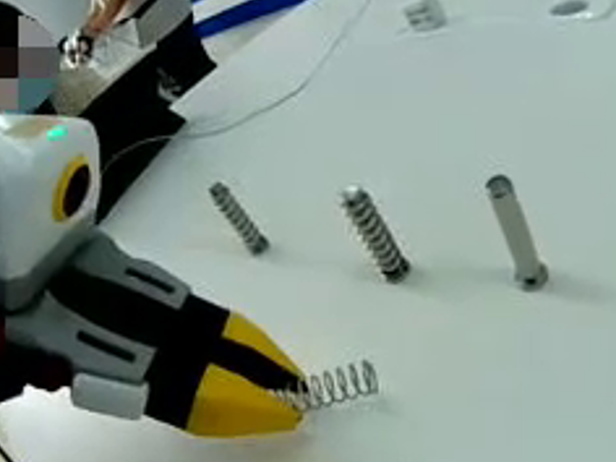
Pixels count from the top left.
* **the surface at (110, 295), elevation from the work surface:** 4 in
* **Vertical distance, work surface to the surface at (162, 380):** 3 in
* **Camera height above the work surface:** 7 in
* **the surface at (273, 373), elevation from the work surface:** 1 in
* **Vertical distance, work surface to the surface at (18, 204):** 6 in
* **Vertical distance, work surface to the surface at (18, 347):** 5 in
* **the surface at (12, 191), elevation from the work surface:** 6 in
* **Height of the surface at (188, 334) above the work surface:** 2 in
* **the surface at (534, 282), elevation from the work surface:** 0 in
